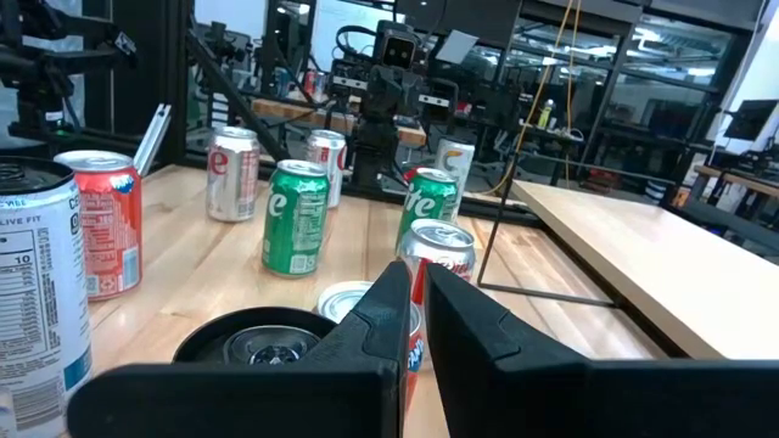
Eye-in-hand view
Query: To get to the light wood board @ 696,281, must the tall silver can @ 234,146 move right or left in the picture?
Options: right | left
Result: right
Query: Given the tall silver can @ 234,146, is the silver Diet Coke can @ 436,242 down or up from it in the picture?
Options: down | up
Result: down
Query: Which direction, right or left, gets the tall silver can @ 234,146 over to the silver Diet Coke can @ 436,242?
Options: right | left
Result: right
Query: Does the tall silver can @ 234,146 need to move down or up in the image so that it reaches the light wood board @ 696,281?
Options: up | down
Result: down
Query: Compared with the light wood board @ 696,281, is the tall silver can @ 234,146 farther from the camera or closer to it?
Options: closer | farther
Result: farther
Query: To end up at the silver Diet Coke can @ 436,242, does the tall silver can @ 234,146 have to move farther from the camera or closer to it?
Options: closer | farther
Result: closer
